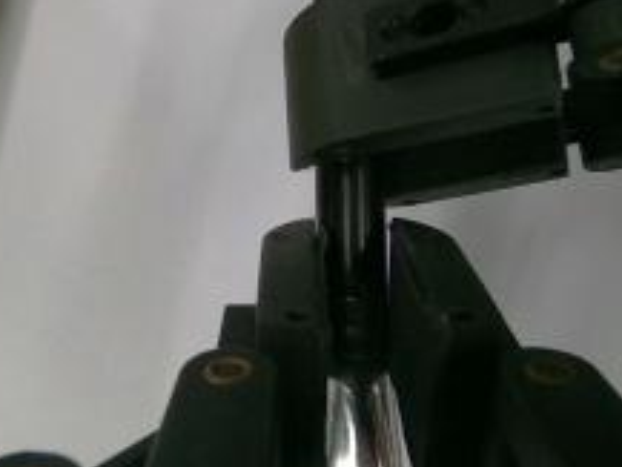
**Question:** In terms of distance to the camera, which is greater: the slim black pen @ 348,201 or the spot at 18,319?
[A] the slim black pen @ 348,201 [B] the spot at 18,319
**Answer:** [B] the spot at 18,319

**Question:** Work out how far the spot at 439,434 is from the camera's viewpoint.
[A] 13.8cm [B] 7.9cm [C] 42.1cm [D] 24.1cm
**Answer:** [B] 7.9cm

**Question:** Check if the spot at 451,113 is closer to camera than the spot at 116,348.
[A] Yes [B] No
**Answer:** [A] Yes

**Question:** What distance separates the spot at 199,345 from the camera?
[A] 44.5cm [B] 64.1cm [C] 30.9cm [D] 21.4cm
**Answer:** [D] 21.4cm

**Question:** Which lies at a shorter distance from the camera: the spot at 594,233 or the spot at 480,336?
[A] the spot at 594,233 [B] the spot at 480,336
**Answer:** [B] the spot at 480,336

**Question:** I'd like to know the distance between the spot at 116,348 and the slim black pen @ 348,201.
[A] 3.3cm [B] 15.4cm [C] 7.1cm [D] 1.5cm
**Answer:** [B] 15.4cm

